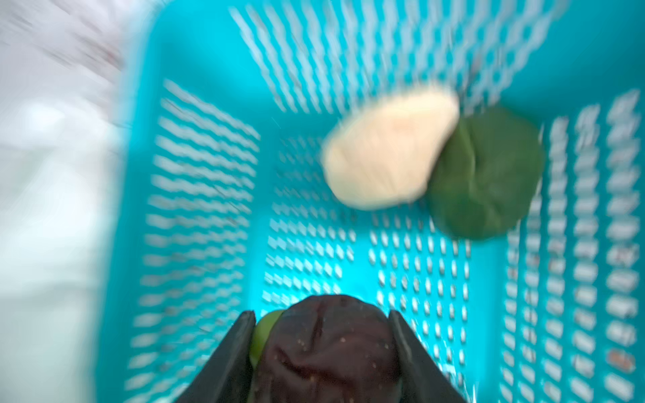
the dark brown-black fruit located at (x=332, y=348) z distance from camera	0.069 metres
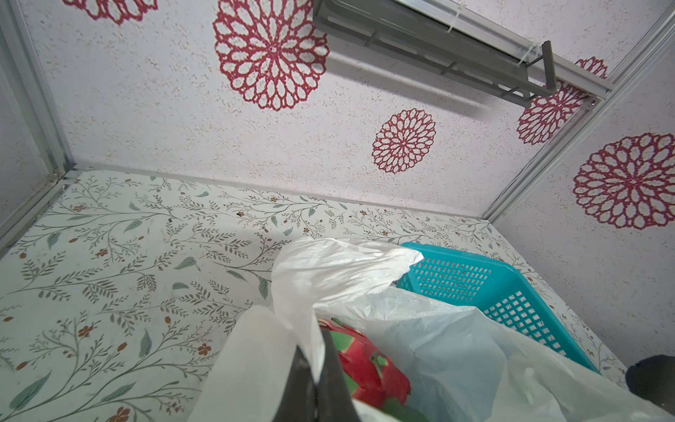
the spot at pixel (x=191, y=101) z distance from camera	0.466 metres
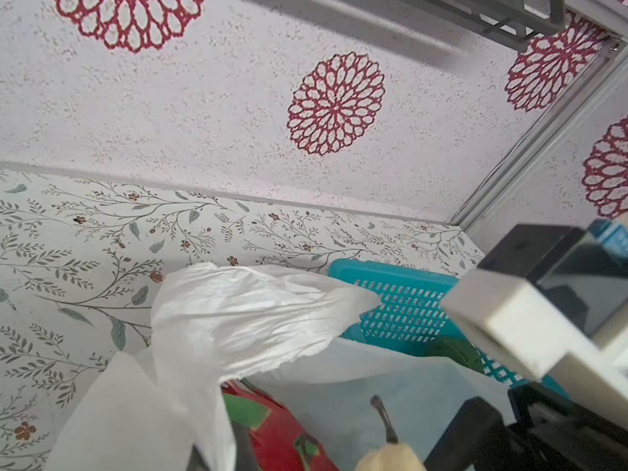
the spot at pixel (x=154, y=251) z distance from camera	0.442 metres
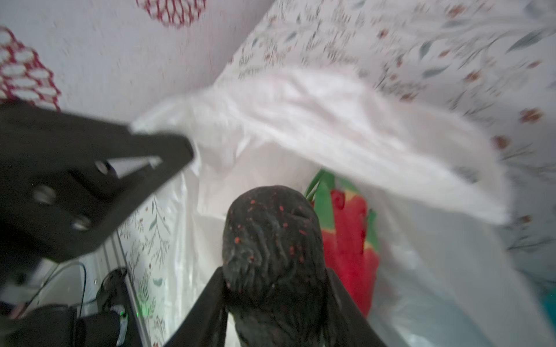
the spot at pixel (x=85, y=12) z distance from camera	0.343 metres
